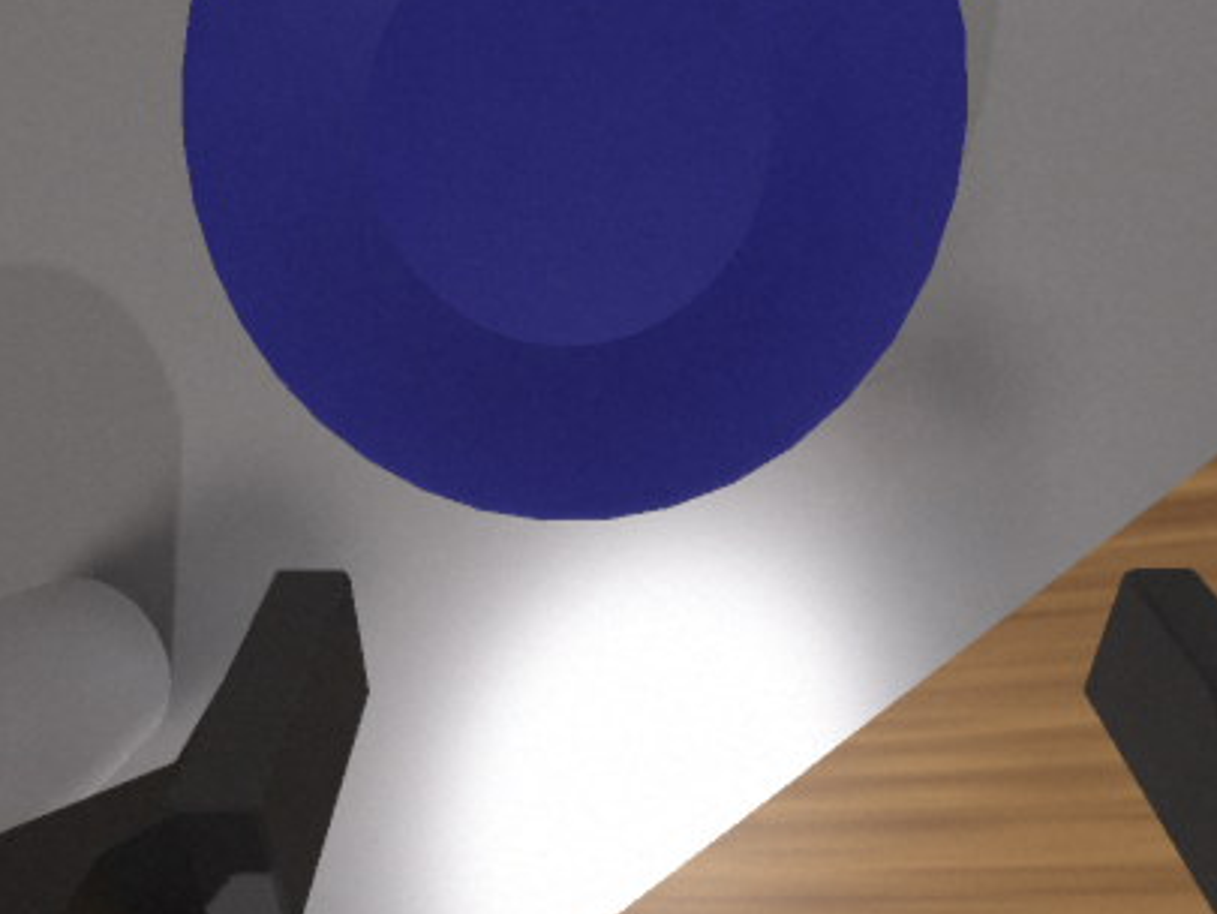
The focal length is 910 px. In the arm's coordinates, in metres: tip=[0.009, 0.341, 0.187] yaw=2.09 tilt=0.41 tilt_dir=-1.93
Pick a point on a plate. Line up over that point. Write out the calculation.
Plate: at (575, 127)
Where the gripper would land: (794, 423)
Error right in the picture ≈ -0.055 m
Error up in the picture ≈ 0.065 m
Picture right, in the arm's axes = (cos(yaw), sin(yaw)) = (cos(2.09), sin(2.09)) = (-0.496, 0.868)
Picture up, in the arm's axes = (-sin(yaw), cos(yaw)) = (-0.868, -0.496)
Move = error right × picture right + error up × picture up = -0.055 × (-0.496, 0.868) + 0.065 × (-0.868, -0.496) = (-0.029, -0.080) m
New position = tip + move = (0.009, 0.341) + (-0.029, -0.080) = (-0.020, 0.261) m
Distance to move = √((-0.029)² + (-0.080)²) = 0.085 m
Already lined up (within 0.02 m)? 0.085 ≥ 0.02, so no
